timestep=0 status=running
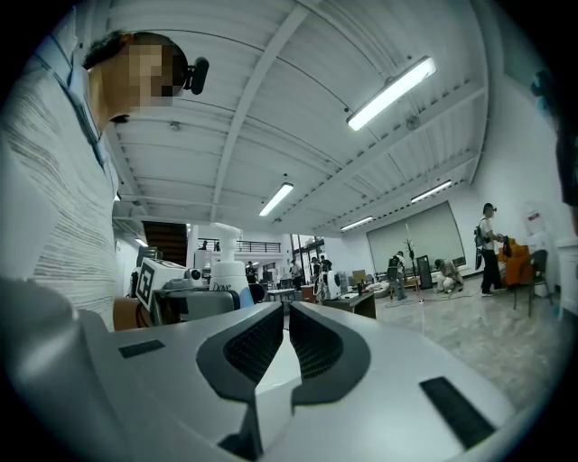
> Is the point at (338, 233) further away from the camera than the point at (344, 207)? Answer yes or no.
Yes.
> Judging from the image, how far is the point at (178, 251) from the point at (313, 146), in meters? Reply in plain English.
4.60 m
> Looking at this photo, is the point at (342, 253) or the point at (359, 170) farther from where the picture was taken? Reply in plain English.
Probably the point at (342, 253).
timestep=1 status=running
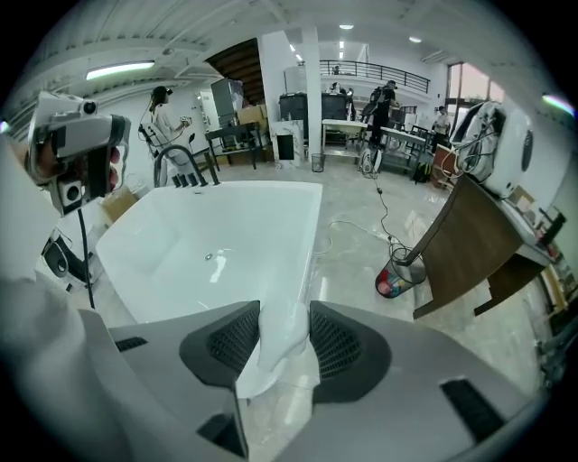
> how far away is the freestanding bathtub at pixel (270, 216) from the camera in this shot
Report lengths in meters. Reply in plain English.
0.71 m or so.
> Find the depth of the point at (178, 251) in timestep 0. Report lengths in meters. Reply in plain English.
Its depth is about 3.64 m.
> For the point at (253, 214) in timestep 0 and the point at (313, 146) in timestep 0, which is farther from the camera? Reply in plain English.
The farther one is the point at (253, 214) in timestep 0.
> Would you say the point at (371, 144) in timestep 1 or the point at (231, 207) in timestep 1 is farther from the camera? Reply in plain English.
The point at (371, 144) in timestep 1 is farther.
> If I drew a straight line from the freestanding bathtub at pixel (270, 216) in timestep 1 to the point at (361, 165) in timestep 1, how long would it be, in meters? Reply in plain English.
Straight line: 2.23 m.
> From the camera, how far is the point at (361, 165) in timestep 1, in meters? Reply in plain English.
2.03 m or so.
